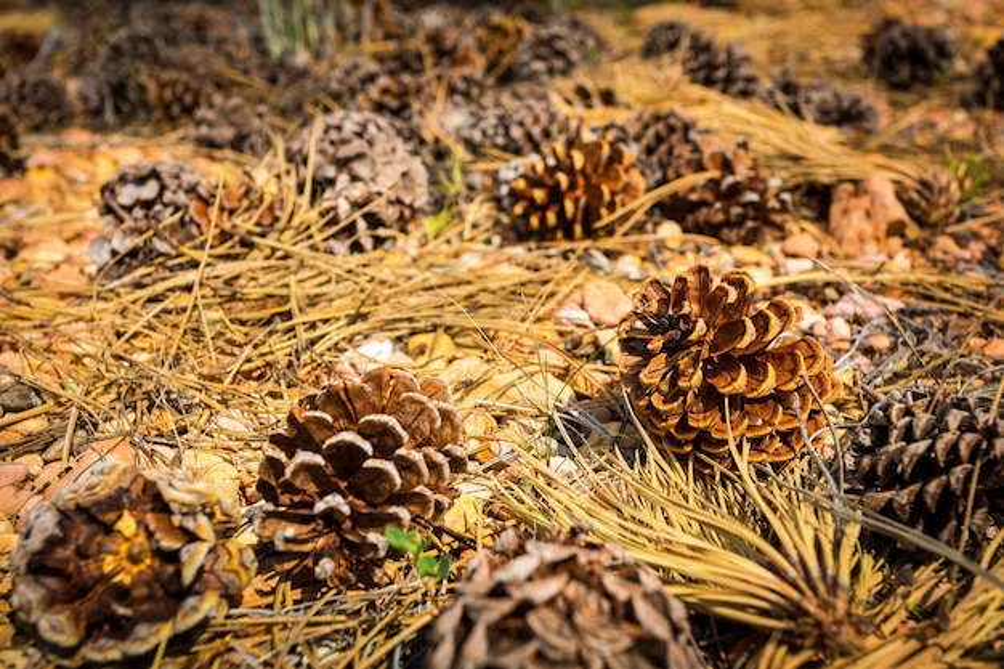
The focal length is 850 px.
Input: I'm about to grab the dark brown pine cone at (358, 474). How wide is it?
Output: I'd say 7.3 cm.
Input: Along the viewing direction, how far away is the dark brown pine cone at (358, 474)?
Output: Its depth is about 25.7 cm.
